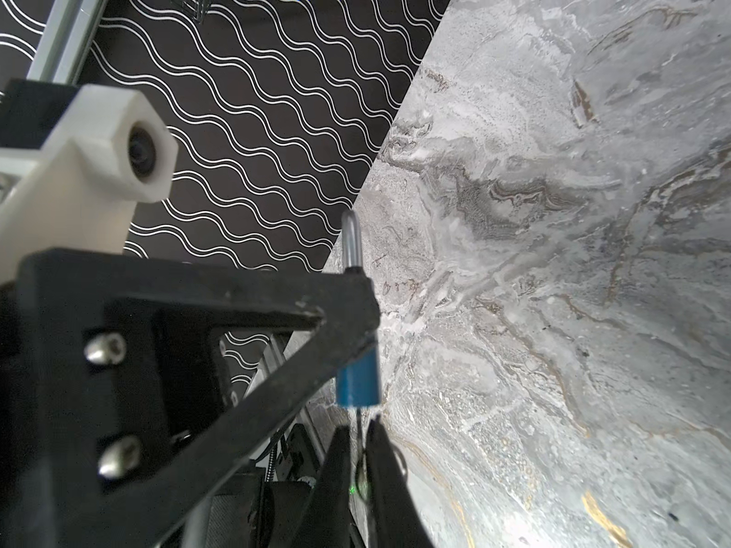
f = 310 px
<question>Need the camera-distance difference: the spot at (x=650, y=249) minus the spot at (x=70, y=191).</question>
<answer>3.8 in.</answer>
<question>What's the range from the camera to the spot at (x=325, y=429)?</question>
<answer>15.0 in.</answer>
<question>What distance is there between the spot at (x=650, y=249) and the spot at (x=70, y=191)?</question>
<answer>11.4 in.</answer>
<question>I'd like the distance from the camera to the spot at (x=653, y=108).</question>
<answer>8.5 in.</answer>
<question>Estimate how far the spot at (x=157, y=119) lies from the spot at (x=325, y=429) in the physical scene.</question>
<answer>14.0 in.</answer>
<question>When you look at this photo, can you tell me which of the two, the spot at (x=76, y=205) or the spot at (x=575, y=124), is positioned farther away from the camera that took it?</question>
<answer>The spot at (x=575, y=124).</answer>
